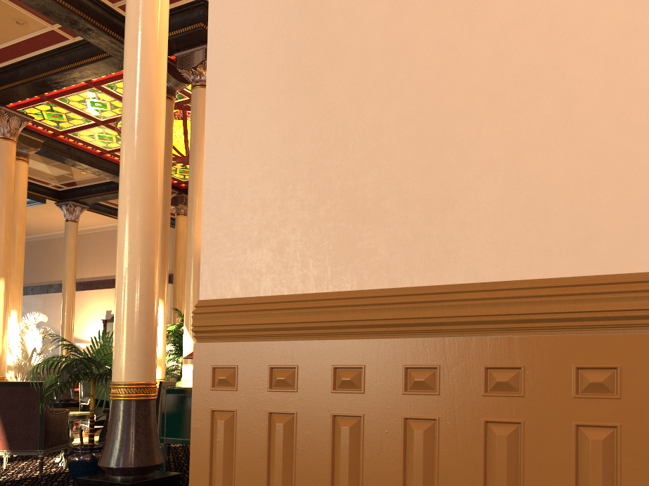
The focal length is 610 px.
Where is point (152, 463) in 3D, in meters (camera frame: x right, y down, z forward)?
(-1.38, 1.78, 4.82)

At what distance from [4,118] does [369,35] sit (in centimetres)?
1141

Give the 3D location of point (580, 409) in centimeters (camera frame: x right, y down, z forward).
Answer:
(88, 56, 197)

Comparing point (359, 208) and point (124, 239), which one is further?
point (124, 239)

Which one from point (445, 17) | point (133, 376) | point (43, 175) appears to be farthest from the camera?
point (43, 175)

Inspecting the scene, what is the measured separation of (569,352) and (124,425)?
12.7 feet

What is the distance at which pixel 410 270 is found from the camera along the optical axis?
2413mm

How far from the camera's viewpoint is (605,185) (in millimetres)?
2115

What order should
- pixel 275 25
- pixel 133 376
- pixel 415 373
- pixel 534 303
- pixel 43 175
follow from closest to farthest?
pixel 534 303
pixel 415 373
pixel 275 25
pixel 133 376
pixel 43 175

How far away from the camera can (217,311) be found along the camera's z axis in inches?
111

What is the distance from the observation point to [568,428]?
1977 mm

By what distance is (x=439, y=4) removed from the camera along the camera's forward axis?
2.58 metres

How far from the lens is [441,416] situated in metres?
2.21

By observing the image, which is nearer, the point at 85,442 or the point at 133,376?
the point at 133,376

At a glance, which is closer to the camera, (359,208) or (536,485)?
(536,485)

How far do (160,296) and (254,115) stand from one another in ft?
23.8

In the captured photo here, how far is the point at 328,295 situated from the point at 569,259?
967 millimetres

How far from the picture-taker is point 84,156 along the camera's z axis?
50.1 feet

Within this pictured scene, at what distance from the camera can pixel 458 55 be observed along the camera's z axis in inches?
98.4

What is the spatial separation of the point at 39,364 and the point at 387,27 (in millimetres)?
4391

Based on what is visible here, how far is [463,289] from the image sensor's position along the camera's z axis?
7.45 ft

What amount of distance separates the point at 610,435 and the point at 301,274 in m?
1.39

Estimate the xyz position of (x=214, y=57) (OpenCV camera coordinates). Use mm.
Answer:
(-532, -863, 3148)
